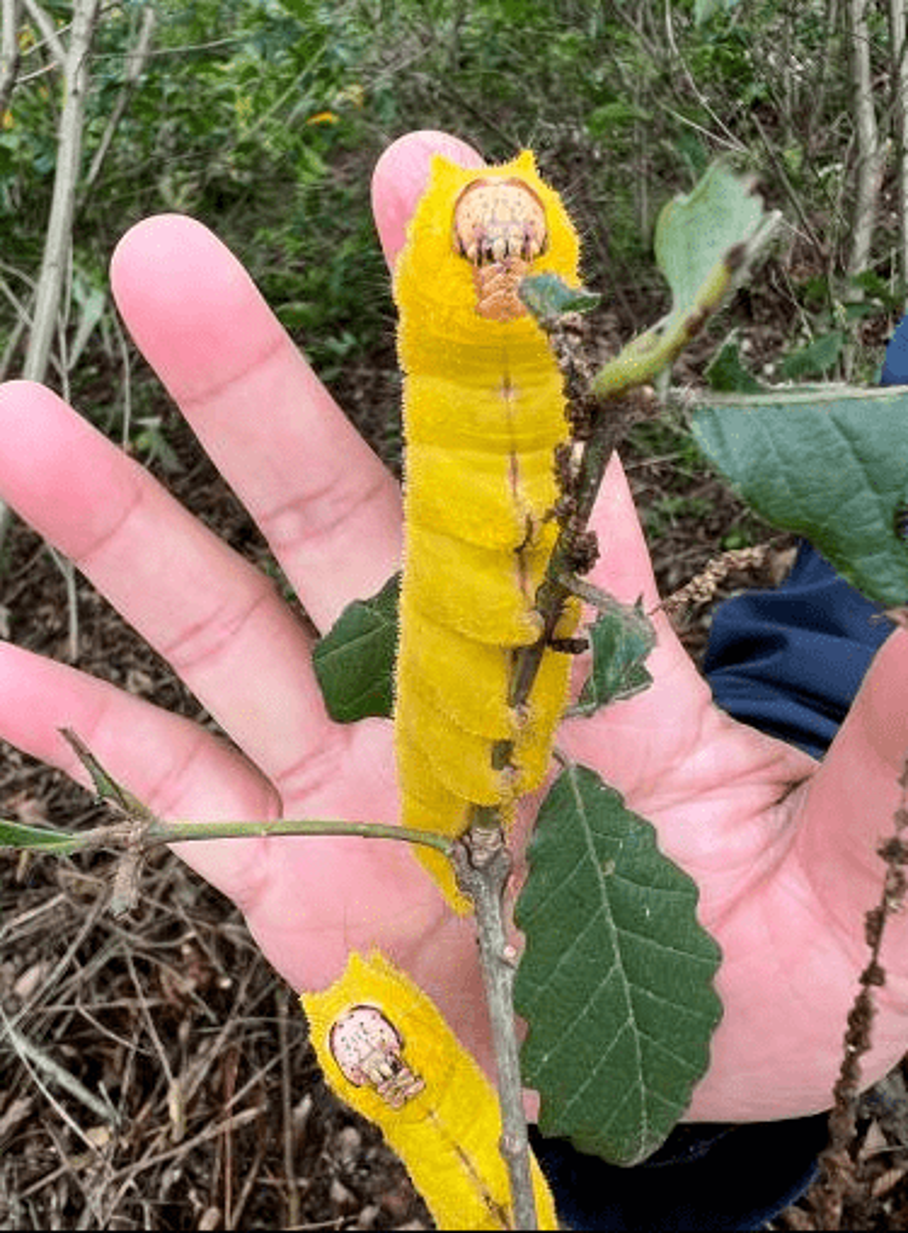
**I want to know how far the green leaf at (x=608, y=975) is from the camera. Give it in centimetres.**
Approximately 29.4 centimetres

**Okay, the point at (x=640, y=1033) versus the point at (x=340, y=928): which one's closer to the camera?**
The point at (x=640, y=1033)

**Report the depth value at the point at (x=880, y=773). Give it in centimetres.**
Approximately 31.1 centimetres

**What's the depth of the point at (x=395, y=895) in this frame, in centimetres?**
Approximately 39.4 centimetres

